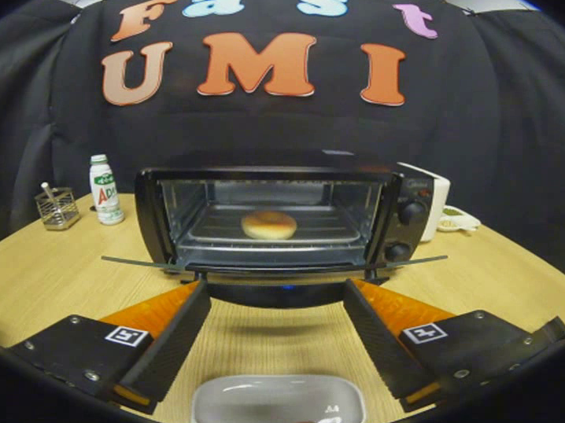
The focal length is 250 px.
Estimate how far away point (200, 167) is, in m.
0.28
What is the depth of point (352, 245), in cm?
33.1
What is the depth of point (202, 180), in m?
0.27
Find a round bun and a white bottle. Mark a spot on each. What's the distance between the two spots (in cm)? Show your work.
Round bun: pixel (269, 224), depth ≈ 35.3 cm
White bottle: pixel (105, 190), depth ≈ 47.5 cm
Difference in the image plane ≈ 38.0 cm
Depth difference = 47.5 − 35.3 = 12.2 cm
Total distance = √(difference in the image plane² + depth difference²) = √(38.0² + 12.2²) = 39.9 cm
